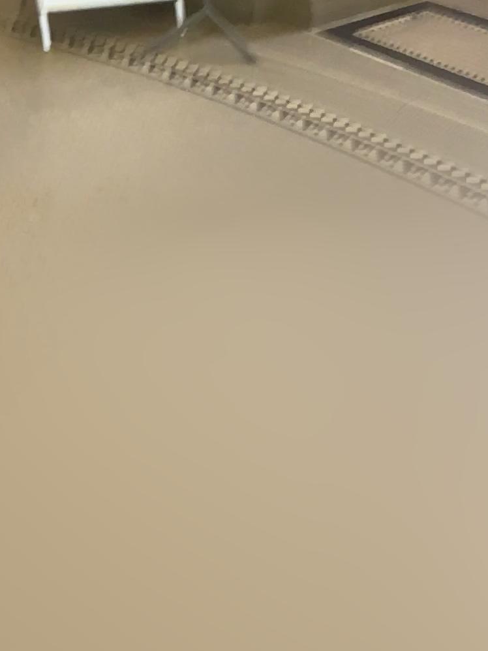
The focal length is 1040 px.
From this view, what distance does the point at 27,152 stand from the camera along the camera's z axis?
3.64m

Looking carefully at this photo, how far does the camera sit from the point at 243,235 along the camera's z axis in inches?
124

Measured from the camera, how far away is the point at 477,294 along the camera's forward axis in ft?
9.39

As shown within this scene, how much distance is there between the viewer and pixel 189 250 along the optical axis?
307 cm

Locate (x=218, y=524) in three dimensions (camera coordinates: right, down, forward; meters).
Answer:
(-0.05, 0.41, 2.16)

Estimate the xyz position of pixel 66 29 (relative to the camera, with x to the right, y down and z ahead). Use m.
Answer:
(-0.80, -1.34, 4.68)

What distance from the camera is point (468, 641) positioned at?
191cm

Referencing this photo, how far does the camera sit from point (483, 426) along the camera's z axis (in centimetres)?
242

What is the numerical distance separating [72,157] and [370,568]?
6.75 feet

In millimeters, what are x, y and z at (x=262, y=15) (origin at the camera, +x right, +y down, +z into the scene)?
(85, -1415, 4734)

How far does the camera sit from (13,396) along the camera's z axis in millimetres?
2497

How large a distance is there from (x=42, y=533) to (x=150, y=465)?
295 mm

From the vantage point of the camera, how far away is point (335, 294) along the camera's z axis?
287cm

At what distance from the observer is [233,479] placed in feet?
7.46
